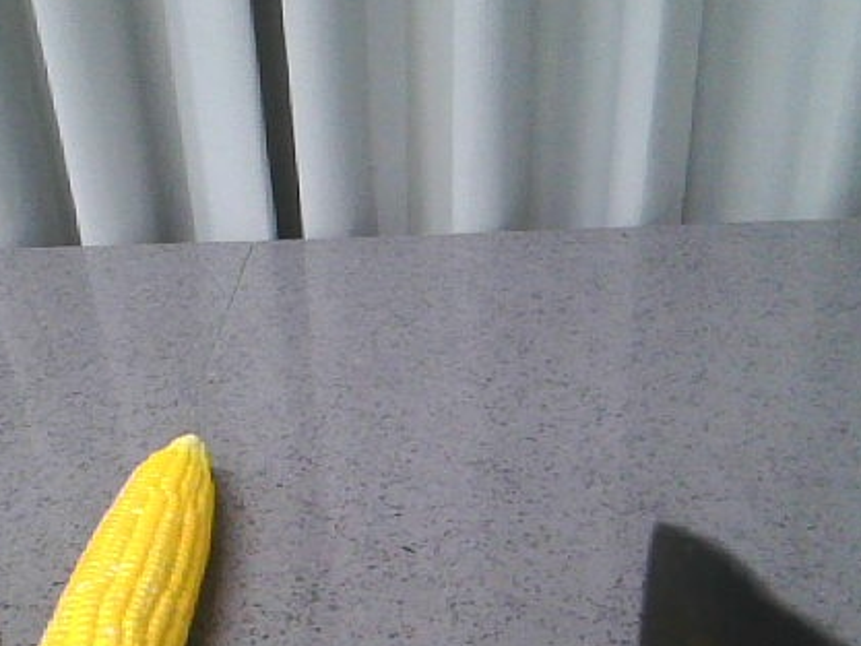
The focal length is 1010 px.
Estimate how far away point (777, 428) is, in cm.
50.8
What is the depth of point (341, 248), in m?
0.750
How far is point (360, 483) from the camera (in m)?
0.495
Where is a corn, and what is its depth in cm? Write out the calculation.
Location: (131, 603)
Opposite edges: (66, 586), (193, 622)
Apparent size = sqrt((193 - 66)**2 + (622 - 586)**2) = 132 px
Actual size ~ 5.0 cm
Distance from the camera = focal length * actual size / apparent size = 1010 * 5.0 / 132 = 38.3 cm
